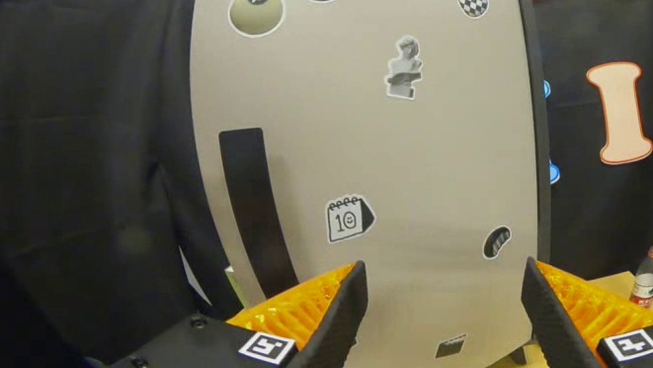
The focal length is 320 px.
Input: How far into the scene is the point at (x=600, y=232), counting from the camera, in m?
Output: 0.587 m
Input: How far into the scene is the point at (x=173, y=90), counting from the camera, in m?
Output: 0.977 m
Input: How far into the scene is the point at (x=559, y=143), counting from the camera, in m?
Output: 0.584 m
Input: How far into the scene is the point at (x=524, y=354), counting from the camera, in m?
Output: 0.456 m
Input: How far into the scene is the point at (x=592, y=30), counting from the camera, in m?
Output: 0.473 m
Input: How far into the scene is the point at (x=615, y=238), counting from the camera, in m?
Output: 0.569 m
